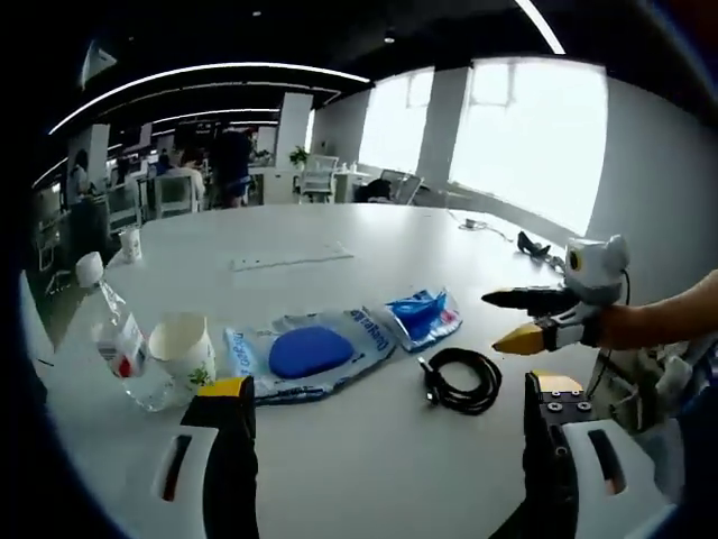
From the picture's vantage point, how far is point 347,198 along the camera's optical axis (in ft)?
10.374

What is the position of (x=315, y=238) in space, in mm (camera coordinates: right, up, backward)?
(-190, 109, -656)

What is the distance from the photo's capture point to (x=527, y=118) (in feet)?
5.632

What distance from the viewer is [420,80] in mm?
2734

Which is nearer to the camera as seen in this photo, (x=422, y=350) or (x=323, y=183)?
(x=422, y=350)

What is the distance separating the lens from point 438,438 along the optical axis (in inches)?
8.17

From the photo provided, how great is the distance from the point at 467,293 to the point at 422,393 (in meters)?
0.303

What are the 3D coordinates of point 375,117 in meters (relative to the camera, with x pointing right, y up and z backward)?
(-0.127, 2.932, -3.663)

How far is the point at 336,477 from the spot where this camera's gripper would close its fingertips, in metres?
0.140

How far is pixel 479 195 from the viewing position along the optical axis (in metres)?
2.339

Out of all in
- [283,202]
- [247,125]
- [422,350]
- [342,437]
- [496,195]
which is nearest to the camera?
[342,437]

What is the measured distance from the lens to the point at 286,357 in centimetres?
26.1

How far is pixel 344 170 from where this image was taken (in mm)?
3339

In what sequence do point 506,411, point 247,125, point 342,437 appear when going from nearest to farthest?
point 342,437 < point 506,411 < point 247,125

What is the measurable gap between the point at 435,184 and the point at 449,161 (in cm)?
36.5

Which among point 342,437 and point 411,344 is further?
point 411,344

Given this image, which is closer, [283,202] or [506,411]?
[506,411]

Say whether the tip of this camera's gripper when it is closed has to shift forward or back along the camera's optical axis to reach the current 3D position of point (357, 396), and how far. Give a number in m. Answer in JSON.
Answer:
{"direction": "forward", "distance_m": 0.121}

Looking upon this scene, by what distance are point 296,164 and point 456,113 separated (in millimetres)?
2403

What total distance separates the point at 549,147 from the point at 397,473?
8.611ft

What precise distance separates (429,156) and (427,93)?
3.582 ft

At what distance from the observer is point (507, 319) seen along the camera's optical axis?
437mm

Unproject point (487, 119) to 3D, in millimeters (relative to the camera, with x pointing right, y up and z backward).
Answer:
(1219, 1818, -2109)

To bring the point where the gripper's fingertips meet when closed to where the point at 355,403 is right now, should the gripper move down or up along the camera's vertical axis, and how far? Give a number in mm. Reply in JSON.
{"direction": "down", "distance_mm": 91}

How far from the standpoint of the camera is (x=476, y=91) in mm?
2094

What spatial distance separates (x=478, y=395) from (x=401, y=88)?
4.356m

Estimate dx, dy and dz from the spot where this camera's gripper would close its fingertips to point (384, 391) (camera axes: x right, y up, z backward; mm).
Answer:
(5, -85, -134)
